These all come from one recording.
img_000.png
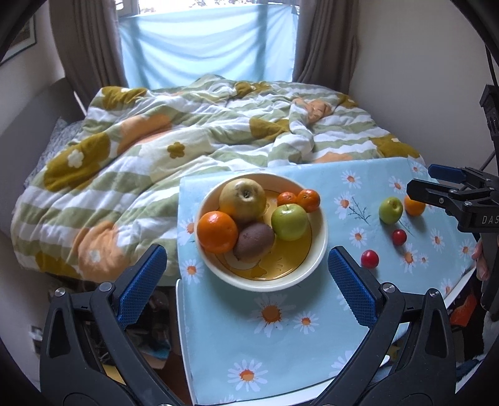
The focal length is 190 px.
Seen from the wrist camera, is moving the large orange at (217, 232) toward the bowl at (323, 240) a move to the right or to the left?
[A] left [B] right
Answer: B
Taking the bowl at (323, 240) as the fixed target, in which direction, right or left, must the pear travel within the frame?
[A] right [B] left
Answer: A
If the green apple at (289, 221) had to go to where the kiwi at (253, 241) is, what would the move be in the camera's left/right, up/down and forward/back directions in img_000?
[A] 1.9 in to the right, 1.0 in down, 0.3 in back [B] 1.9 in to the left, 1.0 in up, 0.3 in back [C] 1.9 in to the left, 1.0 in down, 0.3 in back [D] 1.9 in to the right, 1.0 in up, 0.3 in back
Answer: C
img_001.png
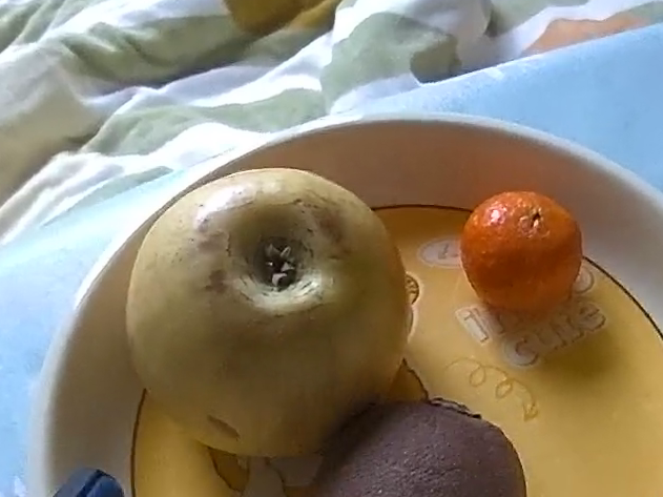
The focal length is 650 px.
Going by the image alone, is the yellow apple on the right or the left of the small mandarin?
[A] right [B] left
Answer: B
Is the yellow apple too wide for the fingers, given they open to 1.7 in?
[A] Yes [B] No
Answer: A
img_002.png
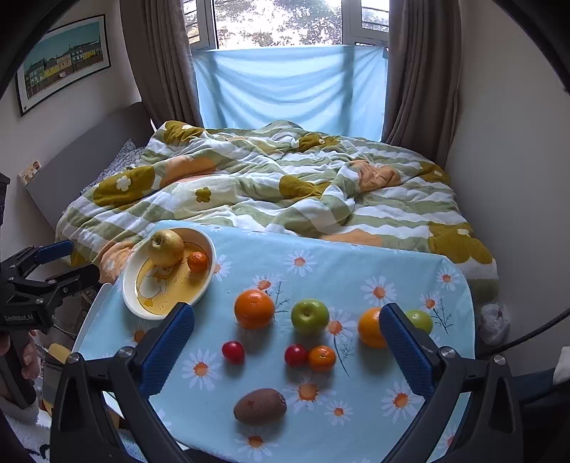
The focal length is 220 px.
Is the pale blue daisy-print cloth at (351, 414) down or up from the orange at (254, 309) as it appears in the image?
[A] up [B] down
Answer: B
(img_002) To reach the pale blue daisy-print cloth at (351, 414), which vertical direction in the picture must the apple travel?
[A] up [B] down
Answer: B
